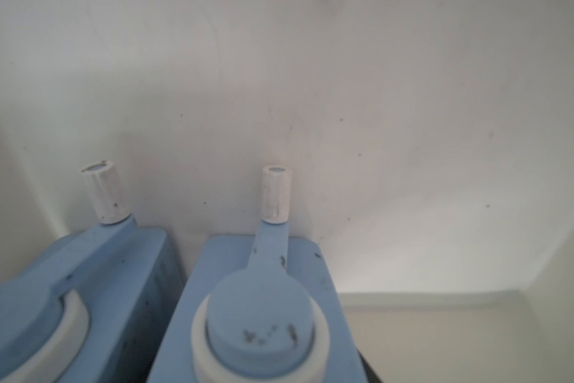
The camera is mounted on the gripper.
left or right of the jaws: the light blue pencil sharpener at (34, 358)
=> left
